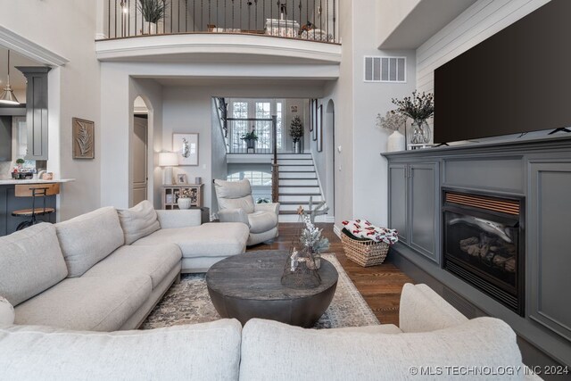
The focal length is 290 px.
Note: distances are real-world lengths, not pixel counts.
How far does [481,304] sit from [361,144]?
267cm

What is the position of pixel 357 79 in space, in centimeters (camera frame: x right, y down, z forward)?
(105, -162, 429)

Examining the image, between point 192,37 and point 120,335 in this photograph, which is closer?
point 120,335

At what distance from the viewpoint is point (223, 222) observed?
4.20 metres

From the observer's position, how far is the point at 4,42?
322 cm

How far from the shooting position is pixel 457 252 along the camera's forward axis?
8.79ft

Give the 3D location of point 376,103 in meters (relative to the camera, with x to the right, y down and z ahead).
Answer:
(1.35, -1.29, 4.32)

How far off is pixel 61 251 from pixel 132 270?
472mm

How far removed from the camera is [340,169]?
5.17 metres

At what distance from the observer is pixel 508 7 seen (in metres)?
2.65

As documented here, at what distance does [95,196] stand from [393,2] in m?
5.23

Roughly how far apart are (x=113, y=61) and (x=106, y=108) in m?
0.79

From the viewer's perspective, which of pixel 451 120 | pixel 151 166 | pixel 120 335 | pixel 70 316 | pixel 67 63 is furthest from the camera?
pixel 151 166

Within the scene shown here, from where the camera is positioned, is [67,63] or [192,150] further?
[192,150]

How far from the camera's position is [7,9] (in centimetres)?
325

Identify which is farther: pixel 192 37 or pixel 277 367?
pixel 192 37

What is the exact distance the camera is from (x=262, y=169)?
404 inches

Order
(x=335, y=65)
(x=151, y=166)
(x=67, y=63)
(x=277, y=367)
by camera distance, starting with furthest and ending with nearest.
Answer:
1. (x=151, y=166)
2. (x=335, y=65)
3. (x=67, y=63)
4. (x=277, y=367)

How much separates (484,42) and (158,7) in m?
5.06

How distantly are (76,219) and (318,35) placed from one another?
537cm

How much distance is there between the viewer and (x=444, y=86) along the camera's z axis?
307cm

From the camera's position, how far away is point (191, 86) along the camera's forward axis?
6.45 m

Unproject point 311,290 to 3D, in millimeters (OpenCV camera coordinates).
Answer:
(170, 647, 1895)
